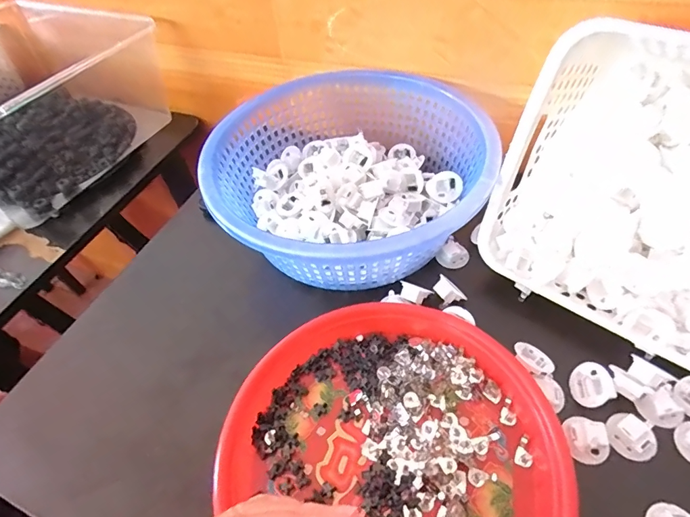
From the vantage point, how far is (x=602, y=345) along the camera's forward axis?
39.3 cm

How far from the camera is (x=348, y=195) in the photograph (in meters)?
0.43

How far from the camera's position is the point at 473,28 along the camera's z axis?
42.2 centimetres

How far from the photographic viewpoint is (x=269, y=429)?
330 millimetres

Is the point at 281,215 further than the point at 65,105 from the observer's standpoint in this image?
No

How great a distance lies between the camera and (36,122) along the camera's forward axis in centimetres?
54.8

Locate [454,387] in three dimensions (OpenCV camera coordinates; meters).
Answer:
(0.089, 0.105, 0.339)

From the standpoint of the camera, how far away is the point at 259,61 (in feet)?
1.78

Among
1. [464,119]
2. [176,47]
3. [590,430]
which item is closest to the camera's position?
[590,430]

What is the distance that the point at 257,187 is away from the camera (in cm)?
46.7

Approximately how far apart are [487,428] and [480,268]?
0.580 feet

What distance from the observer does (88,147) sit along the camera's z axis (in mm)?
565

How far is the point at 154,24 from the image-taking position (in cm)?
52.1

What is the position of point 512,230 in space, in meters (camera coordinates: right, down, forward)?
(0.153, -0.026, 0.380)

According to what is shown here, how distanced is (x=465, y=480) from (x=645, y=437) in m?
0.13

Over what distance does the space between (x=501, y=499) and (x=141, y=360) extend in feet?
1.04

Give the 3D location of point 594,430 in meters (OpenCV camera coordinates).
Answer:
(0.181, 0.125, 0.301)

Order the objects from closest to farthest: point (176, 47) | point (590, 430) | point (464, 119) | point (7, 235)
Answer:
point (590, 430) → point (464, 119) → point (7, 235) → point (176, 47)

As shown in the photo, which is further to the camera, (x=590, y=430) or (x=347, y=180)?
(x=347, y=180)

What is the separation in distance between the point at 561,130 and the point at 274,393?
0.34 meters

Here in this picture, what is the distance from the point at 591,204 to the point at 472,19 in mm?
218

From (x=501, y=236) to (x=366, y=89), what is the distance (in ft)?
0.82

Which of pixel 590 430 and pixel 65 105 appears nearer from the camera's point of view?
pixel 590 430
